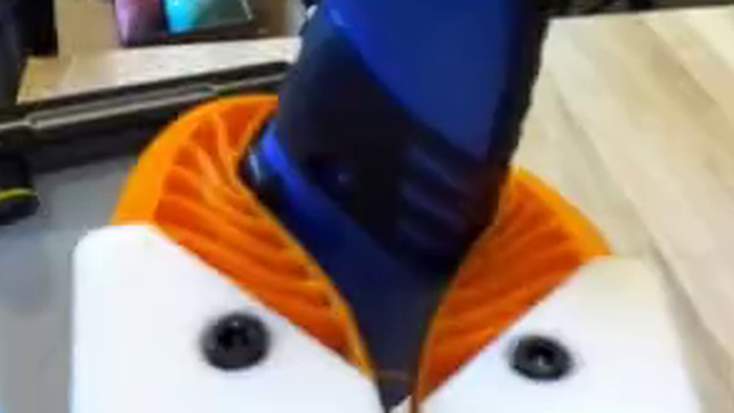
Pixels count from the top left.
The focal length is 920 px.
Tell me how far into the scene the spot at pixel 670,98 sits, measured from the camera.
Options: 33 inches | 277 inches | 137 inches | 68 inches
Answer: 33 inches
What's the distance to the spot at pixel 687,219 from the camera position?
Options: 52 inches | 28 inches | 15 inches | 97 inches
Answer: 28 inches
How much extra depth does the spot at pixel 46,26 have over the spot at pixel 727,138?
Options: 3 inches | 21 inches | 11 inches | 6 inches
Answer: 21 inches
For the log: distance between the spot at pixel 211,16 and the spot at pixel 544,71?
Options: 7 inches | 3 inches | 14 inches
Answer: 14 inches
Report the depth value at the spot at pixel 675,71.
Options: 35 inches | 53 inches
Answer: 35 inches
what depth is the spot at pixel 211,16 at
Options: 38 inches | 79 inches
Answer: 38 inches
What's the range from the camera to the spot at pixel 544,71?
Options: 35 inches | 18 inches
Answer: 35 inches
